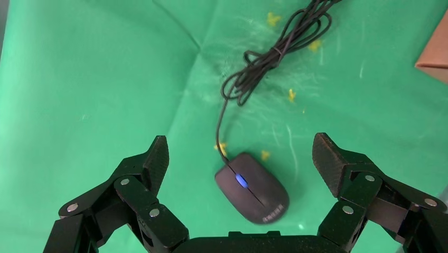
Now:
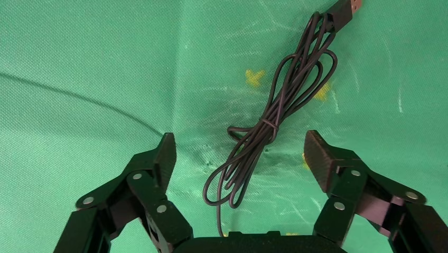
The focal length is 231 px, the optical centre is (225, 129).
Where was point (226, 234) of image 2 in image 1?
[219, 139]
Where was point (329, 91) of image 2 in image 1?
[319, 47]
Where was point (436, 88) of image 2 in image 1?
[385, 67]
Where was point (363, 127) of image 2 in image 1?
[334, 81]
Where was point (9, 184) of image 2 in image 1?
[64, 48]
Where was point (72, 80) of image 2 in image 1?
out of view
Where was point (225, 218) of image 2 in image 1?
[222, 125]
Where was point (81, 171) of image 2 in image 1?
[124, 54]
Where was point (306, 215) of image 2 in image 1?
[280, 139]
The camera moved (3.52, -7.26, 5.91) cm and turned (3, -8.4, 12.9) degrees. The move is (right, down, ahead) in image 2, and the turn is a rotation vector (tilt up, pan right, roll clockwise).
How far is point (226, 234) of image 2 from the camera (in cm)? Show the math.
Same point in image 1: (219, 139)
Lens distortion: small
With the camera's turn undone = (219, 139) rotated by (-3, 8.4, -12.9) degrees = (257, 148)
Shift in y = 148 - 234 = -86 px
Pixels from centre = 148 - 129 = 19 px
Depth = (focal length * move down - pixels from centre * move ahead) / shift = (231 * (-7.26) - 19 * 5.91) / (-86) = (-1677.06 - 112.29) / (-86) = -1789.35 / (-86) = 20.8 cm
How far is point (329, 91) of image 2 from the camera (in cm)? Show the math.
Same point in image 1: (319, 47)
Lens distortion: small
With the camera's turn undone = (319, 47) rotated by (-3, 8.4, -12.9) degrees = (338, 32)
Shift in y = 32 - 91 = -59 px
Pixels from centre = 32 - 129 = -97 px
Depth = (focal length * move down - pixels from centre * move ahead) / shift = (231 * (-7.26) - (-97) * 5.91) / (-59) = (-1677.06 - (-573.27)) / (-59) = -1103.79 / (-59) = 18.7 cm
